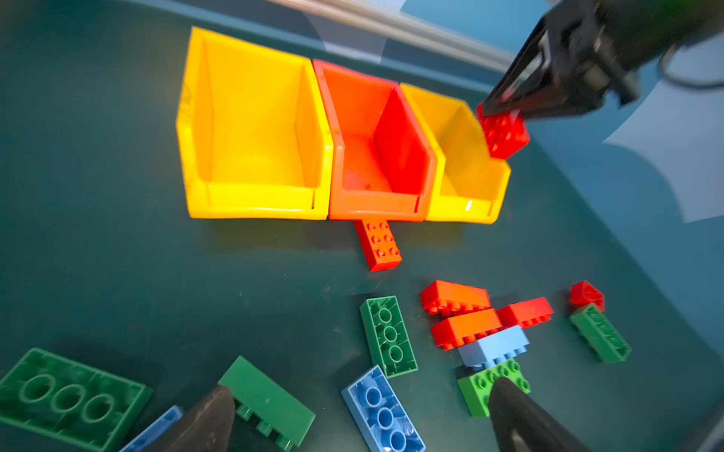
Input: Of the green lego at (x=604, y=339) and the blue brick at (x=388, y=430), which one is closer to the gripper's fingertips?
Output: the blue brick
Input: To get the green brick at (x=388, y=339) onto the blue brick at (x=388, y=430), is the required image direction down or up?
Output: down
Input: Relative to the gripper, is the green brick at (x=388, y=339) on the left side?
Output: no
Input: Moving 20 cm along the pointing direction, do the gripper's fingertips undershoot the green brick at (x=388, y=339)?
Output: no
